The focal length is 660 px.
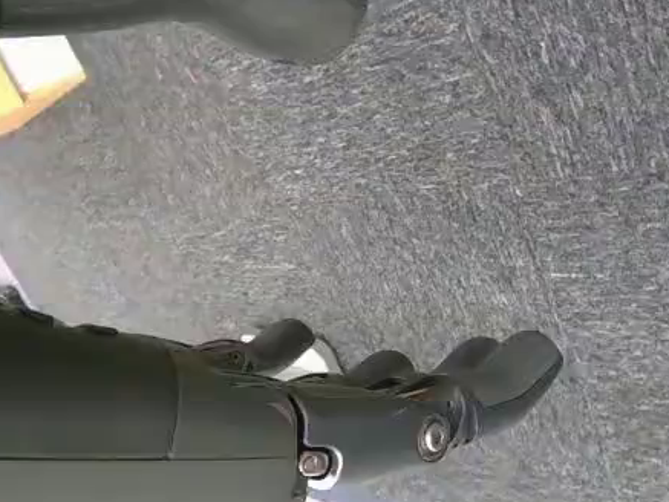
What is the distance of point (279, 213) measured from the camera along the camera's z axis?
120.0 cm

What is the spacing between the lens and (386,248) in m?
1.045

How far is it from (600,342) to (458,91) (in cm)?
37.4

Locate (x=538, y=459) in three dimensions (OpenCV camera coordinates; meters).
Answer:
(0.335, 0.344, 1.066)

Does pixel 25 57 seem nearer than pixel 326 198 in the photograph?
No

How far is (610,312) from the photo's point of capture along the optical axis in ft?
2.666

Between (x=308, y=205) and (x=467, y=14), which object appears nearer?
(x=467, y=14)

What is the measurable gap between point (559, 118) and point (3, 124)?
4.350 ft

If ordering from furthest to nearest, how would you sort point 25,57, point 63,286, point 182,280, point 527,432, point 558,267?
1. point 63,286
2. point 182,280
3. point 25,57
4. point 527,432
5. point 558,267

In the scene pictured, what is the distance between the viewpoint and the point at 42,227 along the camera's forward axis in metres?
2.127

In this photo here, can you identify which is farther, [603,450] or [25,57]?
[25,57]

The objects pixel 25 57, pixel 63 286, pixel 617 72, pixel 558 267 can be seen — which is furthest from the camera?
pixel 63 286

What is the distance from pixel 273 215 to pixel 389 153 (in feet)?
1.148

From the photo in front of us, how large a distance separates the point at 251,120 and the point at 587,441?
73.3 centimetres

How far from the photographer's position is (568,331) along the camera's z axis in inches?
34.42

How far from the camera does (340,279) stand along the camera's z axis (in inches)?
46.38

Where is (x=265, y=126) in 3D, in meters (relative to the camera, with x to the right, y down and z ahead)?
(-0.111, -0.204, 1.097)

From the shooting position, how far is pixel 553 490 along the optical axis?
1084 millimetres

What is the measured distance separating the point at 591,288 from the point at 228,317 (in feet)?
3.154

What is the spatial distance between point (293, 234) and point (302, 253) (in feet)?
0.126

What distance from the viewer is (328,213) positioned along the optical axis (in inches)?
43.36

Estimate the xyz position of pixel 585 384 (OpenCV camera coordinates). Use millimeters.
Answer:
(352, 188, 906)

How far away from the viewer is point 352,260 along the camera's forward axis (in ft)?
3.702
